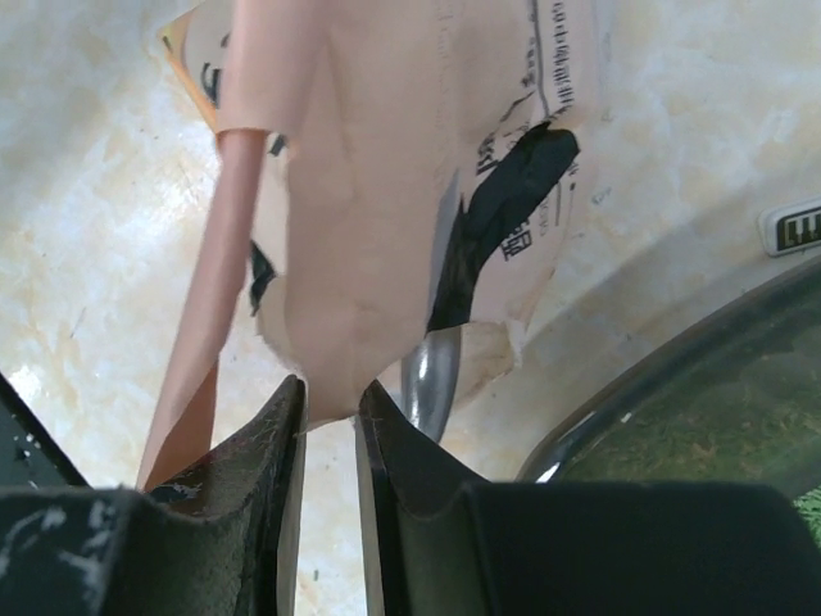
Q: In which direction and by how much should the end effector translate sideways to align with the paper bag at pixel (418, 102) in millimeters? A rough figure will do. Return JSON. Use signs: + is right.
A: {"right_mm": 19}
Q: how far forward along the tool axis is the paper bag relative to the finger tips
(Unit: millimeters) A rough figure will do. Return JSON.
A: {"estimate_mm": 29}
